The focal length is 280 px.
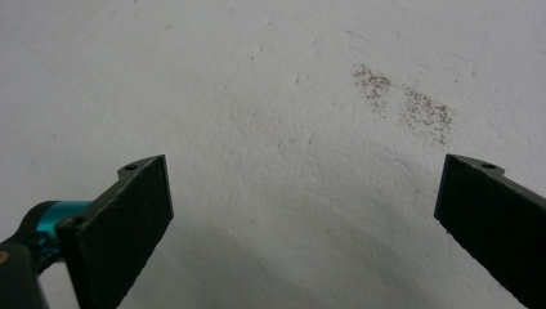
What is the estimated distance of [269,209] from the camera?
116mm

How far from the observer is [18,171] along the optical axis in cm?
12.5

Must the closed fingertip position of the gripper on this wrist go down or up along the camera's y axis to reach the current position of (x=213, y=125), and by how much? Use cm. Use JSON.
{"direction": "up", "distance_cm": 2.0}

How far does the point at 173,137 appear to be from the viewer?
130 mm

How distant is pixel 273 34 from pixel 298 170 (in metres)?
0.079

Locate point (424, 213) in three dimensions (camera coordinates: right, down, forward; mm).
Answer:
(62, 24, 113)

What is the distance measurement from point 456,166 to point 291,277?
68mm

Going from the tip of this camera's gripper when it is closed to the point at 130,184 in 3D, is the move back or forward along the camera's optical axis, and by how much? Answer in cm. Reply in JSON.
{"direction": "back", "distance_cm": 4.1}

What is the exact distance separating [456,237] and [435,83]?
86mm

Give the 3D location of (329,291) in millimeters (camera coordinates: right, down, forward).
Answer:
(21, 51, 103)

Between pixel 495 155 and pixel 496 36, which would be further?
pixel 496 36

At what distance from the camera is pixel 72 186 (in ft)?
0.400

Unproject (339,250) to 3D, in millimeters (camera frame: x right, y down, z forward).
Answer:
(26, 38, 109)

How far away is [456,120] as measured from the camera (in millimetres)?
129

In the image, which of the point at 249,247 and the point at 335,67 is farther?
the point at 335,67

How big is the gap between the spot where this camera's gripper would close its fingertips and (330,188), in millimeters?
18

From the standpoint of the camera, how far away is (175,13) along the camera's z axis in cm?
16.0

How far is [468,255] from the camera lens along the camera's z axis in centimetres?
10.7

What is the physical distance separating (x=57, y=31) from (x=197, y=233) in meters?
0.143

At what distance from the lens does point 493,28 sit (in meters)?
0.150

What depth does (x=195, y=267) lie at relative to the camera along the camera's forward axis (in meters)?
0.108

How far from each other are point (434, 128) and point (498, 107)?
0.034 m

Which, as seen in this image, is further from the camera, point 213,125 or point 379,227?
point 213,125

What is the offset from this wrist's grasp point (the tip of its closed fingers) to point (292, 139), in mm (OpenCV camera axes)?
(0, -13, 15)
